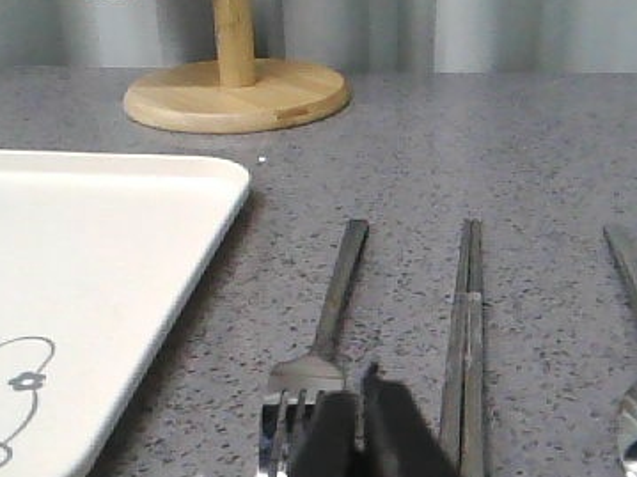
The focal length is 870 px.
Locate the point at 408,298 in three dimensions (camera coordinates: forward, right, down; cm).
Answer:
(34.0, 3.5, 2.4)

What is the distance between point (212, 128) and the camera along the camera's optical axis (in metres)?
0.530

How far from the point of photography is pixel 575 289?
34.3cm

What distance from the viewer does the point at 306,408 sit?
25.1 centimetres

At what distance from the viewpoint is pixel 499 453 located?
25.7 centimetres

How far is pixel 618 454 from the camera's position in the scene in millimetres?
254

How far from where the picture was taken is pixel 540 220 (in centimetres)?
40.3

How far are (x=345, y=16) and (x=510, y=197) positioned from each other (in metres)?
0.274

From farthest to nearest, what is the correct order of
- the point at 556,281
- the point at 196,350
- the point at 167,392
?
the point at 556,281 > the point at 196,350 > the point at 167,392

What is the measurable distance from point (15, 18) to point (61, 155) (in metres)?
0.290

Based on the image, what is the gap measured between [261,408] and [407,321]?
0.073m

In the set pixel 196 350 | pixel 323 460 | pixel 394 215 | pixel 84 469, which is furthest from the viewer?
pixel 394 215

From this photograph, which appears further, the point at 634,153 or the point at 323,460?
the point at 634,153

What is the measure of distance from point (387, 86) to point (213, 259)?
286 millimetres

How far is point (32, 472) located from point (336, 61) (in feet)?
1.525

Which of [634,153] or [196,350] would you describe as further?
[634,153]

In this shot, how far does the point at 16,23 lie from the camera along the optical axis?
0.701 m

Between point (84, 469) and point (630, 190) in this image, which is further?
point (630, 190)

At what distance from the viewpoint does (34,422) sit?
0.902 feet

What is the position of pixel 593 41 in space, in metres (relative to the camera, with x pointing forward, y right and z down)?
(0.638, 0.204, -0.146)

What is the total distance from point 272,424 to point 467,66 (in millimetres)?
453

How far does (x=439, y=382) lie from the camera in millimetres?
289

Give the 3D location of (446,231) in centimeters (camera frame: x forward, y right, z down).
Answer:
(39.6, 5.8, -0.3)
